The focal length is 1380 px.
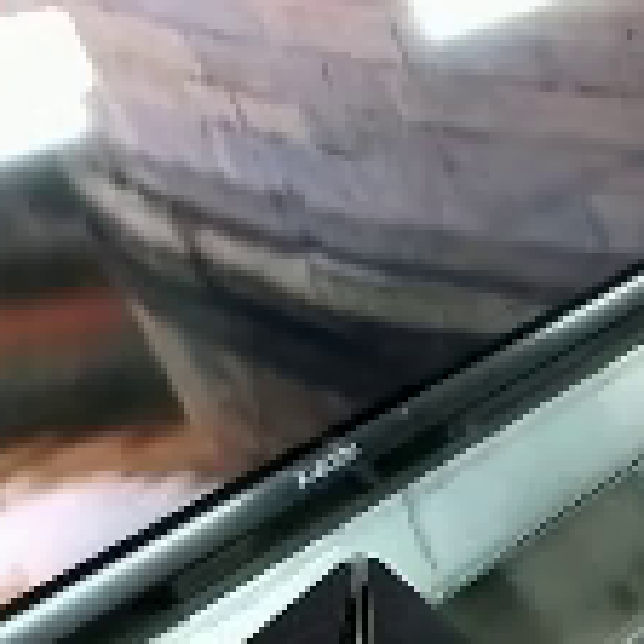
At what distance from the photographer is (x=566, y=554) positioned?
0.508m

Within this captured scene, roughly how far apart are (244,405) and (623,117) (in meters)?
0.241

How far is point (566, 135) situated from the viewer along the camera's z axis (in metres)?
0.580

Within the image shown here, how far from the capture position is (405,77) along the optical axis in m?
0.533

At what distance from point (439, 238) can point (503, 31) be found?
101 mm

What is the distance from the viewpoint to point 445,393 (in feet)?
1.668

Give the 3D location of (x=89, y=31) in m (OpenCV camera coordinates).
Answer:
(-0.075, -0.094, 0.455)

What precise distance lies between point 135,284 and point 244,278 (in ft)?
0.138

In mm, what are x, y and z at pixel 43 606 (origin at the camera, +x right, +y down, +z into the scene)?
(-82, 84, 406)

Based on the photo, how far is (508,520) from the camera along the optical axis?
489 mm

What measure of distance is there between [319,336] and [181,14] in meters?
0.119

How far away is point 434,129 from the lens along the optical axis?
0.537 meters

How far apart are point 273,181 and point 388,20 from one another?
0.297 feet

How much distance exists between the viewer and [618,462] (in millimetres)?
528

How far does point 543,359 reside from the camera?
1.764ft

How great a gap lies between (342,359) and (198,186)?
3.09 inches

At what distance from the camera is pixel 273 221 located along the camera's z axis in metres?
0.483

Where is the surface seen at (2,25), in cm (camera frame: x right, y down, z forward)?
(-9.9, -9.2, 43.7)
